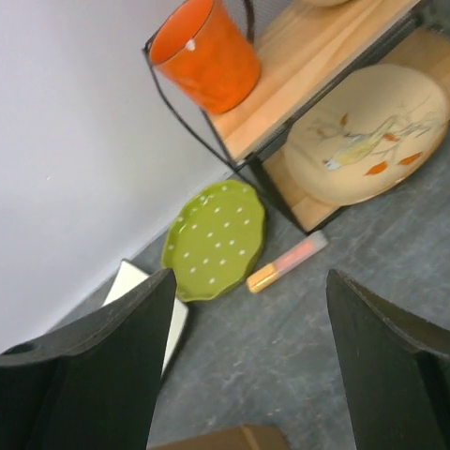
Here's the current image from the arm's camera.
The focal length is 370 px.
(1) For lining up with the green dotted plate located at (214, 244), which lateral direction is correct for the gripper?
Solution: Left.
(2) So to get the green dotted plate located at (214, 244) to the box located at (245, 436), are we moving it closer to the camera or farther from the camera?
Solution: Closer.
(3) To place the box located at (245, 436) at the green dotted plate located at (214, 244), would a person move it down or up in the picture?
Solution: Up.
